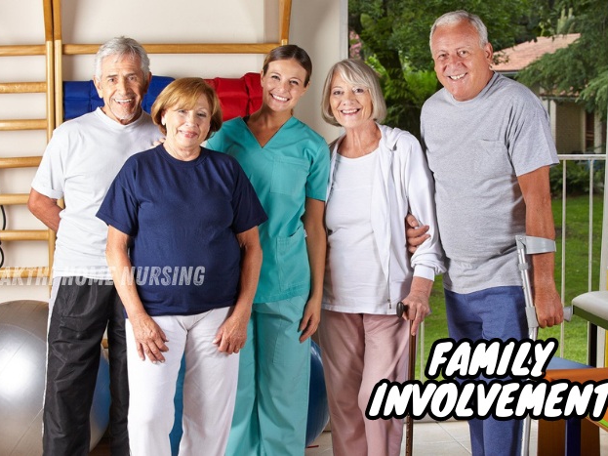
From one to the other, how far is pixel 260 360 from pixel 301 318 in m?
0.17

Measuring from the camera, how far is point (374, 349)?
2480mm

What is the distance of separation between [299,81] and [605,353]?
1887mm

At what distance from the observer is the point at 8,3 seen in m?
3.37

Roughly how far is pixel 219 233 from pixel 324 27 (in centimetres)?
149

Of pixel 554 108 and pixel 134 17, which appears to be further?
pixel 554 108

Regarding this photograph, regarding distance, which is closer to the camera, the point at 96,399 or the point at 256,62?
the point at 96,399

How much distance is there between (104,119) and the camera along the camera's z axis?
2.43m

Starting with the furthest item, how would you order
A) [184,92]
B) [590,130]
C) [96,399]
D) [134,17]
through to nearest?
[590,130] > [134,17] > [96,399] > [184,92]

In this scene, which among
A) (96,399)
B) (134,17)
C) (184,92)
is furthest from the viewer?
(134,17)

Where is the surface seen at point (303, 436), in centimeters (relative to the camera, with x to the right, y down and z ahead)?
(0, 64, 256)

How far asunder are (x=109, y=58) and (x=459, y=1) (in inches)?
174

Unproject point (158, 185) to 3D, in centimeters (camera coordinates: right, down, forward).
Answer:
(-37, -11, 216)

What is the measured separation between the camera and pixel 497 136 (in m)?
2.28

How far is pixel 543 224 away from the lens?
2.23m

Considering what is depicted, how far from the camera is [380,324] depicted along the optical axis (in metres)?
2.48

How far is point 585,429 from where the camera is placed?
2148 millimetres

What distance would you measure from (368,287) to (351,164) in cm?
36

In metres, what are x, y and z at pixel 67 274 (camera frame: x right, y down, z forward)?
(-0.68, 0.13, 2.42)

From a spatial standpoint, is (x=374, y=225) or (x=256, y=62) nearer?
(x=374, y=225)

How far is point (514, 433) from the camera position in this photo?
236cm

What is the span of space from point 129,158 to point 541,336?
4528mm

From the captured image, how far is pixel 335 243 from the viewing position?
2497 mm
